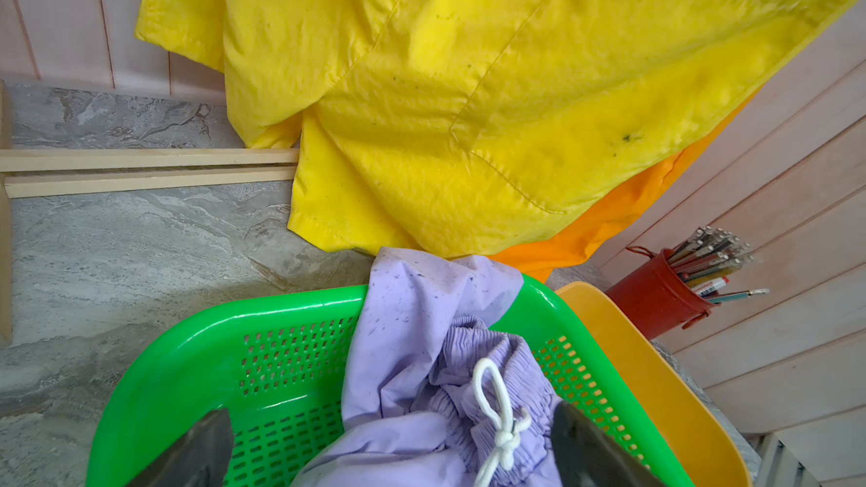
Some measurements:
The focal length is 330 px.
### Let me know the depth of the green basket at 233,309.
7.8 inches.

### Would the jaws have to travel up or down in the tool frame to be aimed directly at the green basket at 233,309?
Down.

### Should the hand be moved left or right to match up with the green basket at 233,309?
Left.

